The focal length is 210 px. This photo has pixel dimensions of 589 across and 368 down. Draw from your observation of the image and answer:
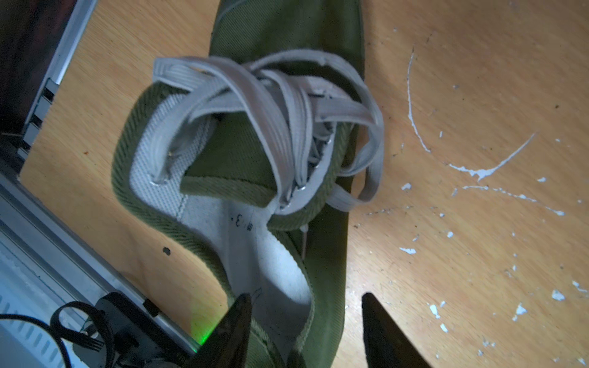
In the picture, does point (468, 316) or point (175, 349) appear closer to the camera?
point (468, 316)

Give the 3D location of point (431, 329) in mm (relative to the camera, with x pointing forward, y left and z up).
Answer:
(163, -104, -106)

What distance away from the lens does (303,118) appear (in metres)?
0.085

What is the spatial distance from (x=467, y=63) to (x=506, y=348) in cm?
20.0

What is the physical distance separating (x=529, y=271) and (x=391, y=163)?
0.122 metres

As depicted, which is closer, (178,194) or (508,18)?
(178,194)

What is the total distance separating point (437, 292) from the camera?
159mm

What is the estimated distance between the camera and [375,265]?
0.163 metres

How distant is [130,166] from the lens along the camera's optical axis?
86 mm

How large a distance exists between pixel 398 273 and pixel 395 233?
3.0cm

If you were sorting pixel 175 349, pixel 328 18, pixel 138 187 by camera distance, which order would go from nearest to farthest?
pixel 138 187 < pixel 328 18 < pixel 175 349

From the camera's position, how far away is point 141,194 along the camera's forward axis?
0.090m

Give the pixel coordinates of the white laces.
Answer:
[287,105]

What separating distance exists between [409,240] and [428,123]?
0.081 metres

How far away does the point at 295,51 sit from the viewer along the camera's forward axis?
0.102 m

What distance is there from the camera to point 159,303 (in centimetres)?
19.6

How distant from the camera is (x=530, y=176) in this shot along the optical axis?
0.463 feet

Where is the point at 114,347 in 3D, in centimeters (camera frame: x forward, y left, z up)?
(18.9, 17.1, -13.9)
